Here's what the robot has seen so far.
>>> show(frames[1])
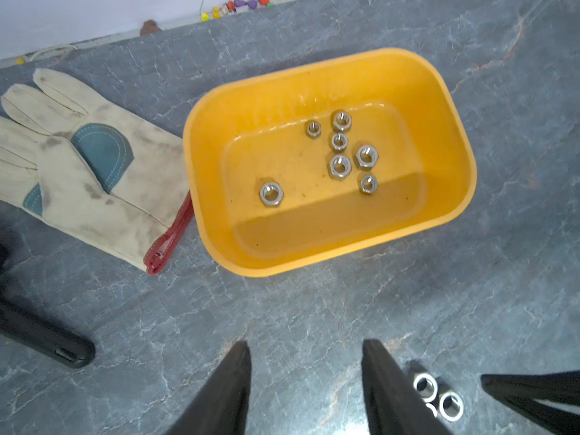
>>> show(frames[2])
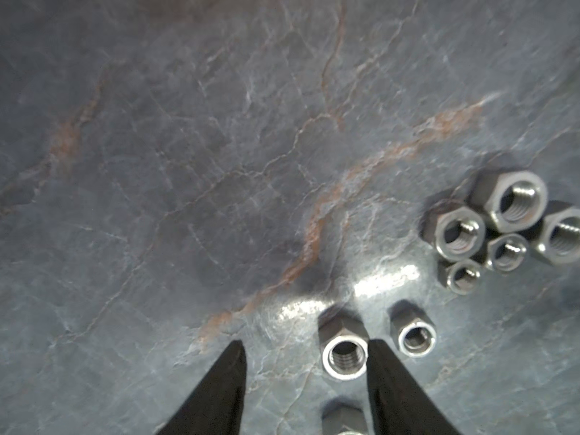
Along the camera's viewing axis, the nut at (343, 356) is 0.124 m out.
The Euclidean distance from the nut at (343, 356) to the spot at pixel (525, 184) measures 0.111 m.
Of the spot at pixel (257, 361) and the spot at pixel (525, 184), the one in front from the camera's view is the spot at pixel (525, 184).
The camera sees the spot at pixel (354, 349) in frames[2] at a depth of 0.123 m.
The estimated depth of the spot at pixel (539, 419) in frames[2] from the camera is 0.132 m.
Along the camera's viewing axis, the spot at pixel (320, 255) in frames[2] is 0.116 m out.
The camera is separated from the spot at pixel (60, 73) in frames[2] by 0.104 m.
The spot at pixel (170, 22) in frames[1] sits 0.335 m from the camera.
